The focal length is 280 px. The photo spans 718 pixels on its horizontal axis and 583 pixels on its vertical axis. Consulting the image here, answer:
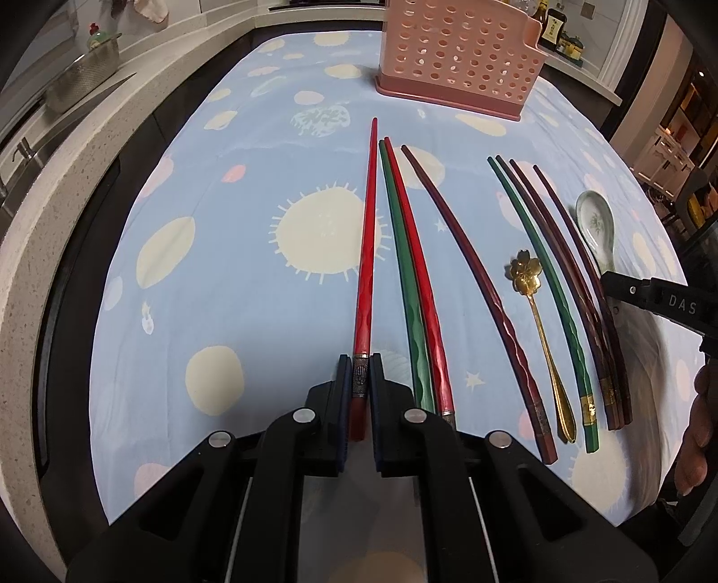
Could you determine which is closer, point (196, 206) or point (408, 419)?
point (408, 419)

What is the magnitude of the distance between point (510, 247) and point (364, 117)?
16.5 cm

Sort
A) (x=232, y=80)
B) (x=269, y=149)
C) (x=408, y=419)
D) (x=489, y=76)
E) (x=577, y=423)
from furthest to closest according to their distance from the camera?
(x=232, y=80), (x=489, y=76), (x=269, y=149), (x=577, y=423), (x=408, y=419)

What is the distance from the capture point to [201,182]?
167mm

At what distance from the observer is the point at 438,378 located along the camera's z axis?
0.121 meters

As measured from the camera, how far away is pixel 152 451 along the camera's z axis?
0.310 feet

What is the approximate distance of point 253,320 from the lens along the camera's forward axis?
0.130 m

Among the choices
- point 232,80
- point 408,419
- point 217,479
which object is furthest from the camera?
point 232,80

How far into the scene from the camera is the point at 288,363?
0.402 feet

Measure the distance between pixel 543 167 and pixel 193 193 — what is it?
30.8cm

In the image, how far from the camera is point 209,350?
0.122m

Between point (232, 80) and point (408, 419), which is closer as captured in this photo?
point (408, 419)

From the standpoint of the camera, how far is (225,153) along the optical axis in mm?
180

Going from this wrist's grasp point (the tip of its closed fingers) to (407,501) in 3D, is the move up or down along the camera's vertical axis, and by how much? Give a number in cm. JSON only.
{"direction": "down", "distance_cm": 6.0}

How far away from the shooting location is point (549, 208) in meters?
0.182

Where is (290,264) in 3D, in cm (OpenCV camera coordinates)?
(-3.7, -1.4, 14.4)

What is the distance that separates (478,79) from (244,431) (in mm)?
358

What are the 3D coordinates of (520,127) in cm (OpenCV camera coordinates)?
(18.7, -19.2, 24.0)

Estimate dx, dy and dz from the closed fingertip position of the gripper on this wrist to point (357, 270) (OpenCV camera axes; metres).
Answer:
(-0.001, -0.046, 0.015)

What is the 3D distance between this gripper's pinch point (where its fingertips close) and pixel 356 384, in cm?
1.3

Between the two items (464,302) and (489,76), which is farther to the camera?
(489,76)

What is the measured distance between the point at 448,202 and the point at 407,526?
0.189 m

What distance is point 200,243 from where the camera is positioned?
14.6 cm

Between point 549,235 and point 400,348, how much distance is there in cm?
14.6

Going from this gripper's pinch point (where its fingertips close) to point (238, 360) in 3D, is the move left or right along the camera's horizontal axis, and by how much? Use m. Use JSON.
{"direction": "left", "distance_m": 0.058}

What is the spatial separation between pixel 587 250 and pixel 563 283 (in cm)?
5.8

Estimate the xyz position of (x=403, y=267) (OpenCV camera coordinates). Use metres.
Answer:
(0.024, -0.013, 0.148)
